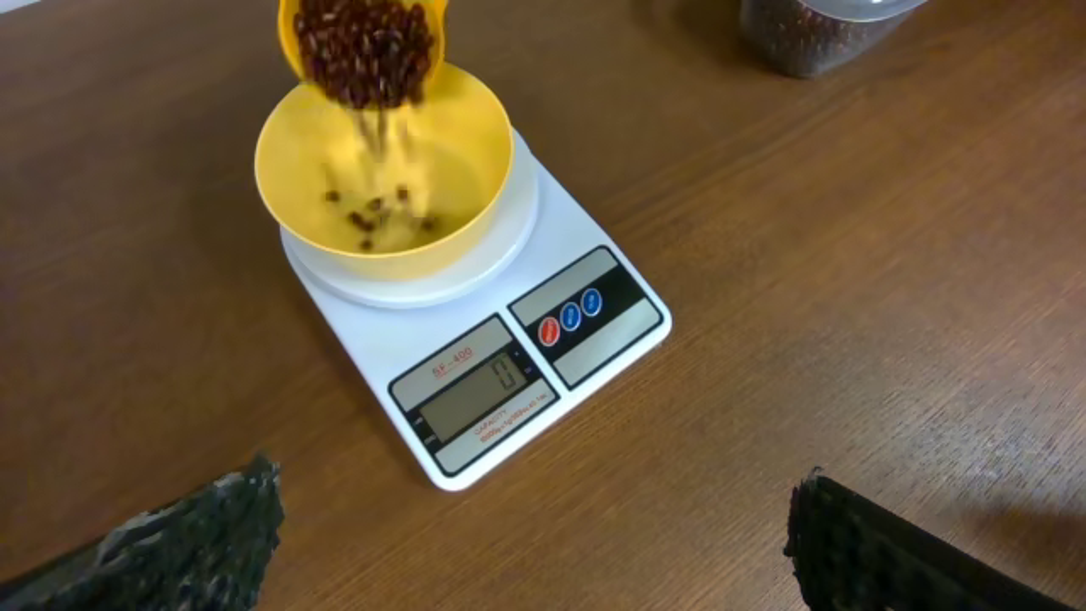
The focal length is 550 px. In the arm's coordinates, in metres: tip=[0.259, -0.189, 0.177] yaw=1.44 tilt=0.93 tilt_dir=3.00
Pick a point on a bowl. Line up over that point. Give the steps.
Bowl: pixel (459, 162)
Spot straight below the gripper: (531, 557)
Offset right in the image ≈ -0.044 m
Offset up in the image ≈ 0.198 m
Image right, in the arm's axes = (cos(yaw), sin(yaw)) = (cos(1.44), sin(1.44)) = (0.130, 0.991)
Image up, in the arm's axes = (-sin(yaw), cos(yaw)) = (-0.991, 0.130)
Move = offset right × image right + offset up × image up = -0.044 × (0.130, 0.991) + 0.198 × (-0.991, 0.130) = (-0.202, -0.018) m
New position = tip + move = (0.259, -0.189) + (-0.202, -0.018) = (0.057, -0.207) m
Distance to move = √((-0.202)² + (-0.018)²) = 0.203 m
Lined up before the move (within 0.02 m)? 0.203 ≥ 0.02, so no
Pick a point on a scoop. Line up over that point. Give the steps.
Scoop: pixel (362, 41)
Spot straight below the gripper: (531, 557)
Offset right in the image ≈ -0.071 m
Offset up in the image ≈ 0.178 m
Image right, in the arm's axes = (cos(yaw), sin(yaw)) = (cos(1.44), sin(1.44)) = (0.130, 0.991)
Image up, in the arm's axes = (-sin(yaw), cos(yaw)) = (-0.991, 0.130)
Move = offset right × image right + offset up × image up = -0.071 × (0.130, 0.991) + 0.178 × (-0.991, 0.130) = (-0.186, -0.047) m
New position = tip + move = (0.259, -0.189) + (-0.186, -0.047) = (0.073, -0.236) m
Distance to move = √((-0.186)² + (-0.047)²) = 0.192 m
Lined up before the move (within 0.02 m)? 0.192 ≥ 0.02, so no
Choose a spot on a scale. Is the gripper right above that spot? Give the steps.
Scale: pixel (508, 340)
Spot straight below the gripper: (531, 557)
Offset right in the image ≈ -0.015 m
Offset up in the image ≈ 0.103 m
Image right, in the arm's axes = (cos(yaw), sin(yaw)) = (cos(1.44), sin(1.44)) = (0.130, 0.991)
Image up, in the arm's axes = (-sin(yaw), cos(yaw)) = (-0.991, 0.130)
Move = offset right × image right + offset up × image up = -0.015 × (0.130, 0.991) + 0.103 × (-0.991, 0.130) = (-0.104, -0.001) m
New position = tip + move = (0.259, -0.189) + (-0.104, -0.001) = (0.155, -0.190) m
Distance to move = √((-0.104)² + (-0.001)²) = 0.104 m
Lined up (within 0.02 m)? 0.104 ≥ 0.02, so no
